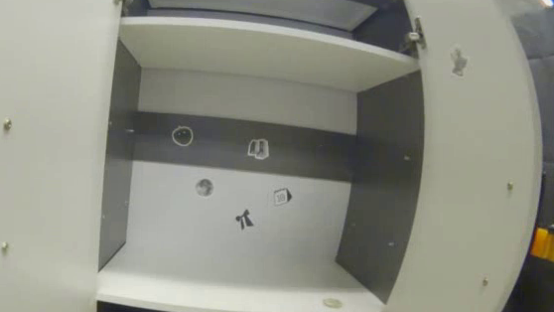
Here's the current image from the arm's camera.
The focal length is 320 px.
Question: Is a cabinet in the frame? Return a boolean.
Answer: true

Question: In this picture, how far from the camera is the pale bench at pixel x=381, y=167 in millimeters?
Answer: no pale bench in this image

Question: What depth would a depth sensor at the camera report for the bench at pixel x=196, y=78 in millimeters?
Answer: no bench visible

